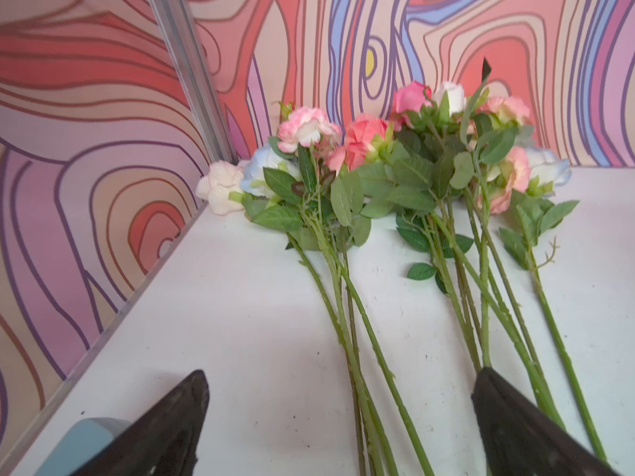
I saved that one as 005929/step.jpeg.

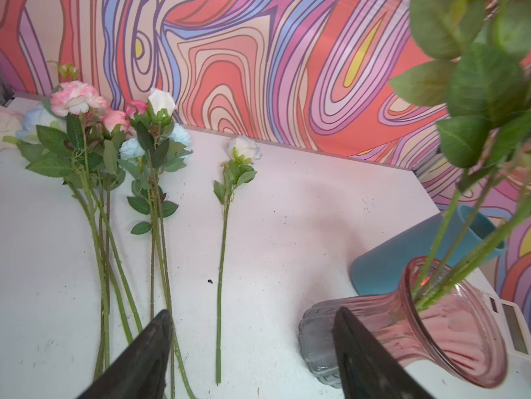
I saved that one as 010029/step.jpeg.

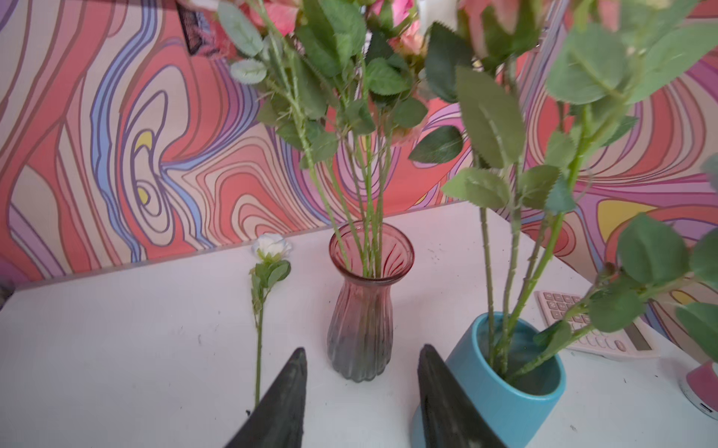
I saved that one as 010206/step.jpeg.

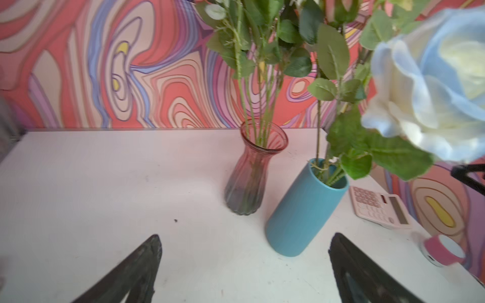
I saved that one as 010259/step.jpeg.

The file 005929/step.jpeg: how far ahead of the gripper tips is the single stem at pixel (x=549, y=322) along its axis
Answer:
Still 11.4 centimeters.
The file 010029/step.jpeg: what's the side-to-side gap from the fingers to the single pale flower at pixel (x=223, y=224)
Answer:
5.1 centimeters to the left.
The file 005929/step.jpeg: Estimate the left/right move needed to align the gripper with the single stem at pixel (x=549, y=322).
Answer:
Something like 18.6 centimeters to the right.
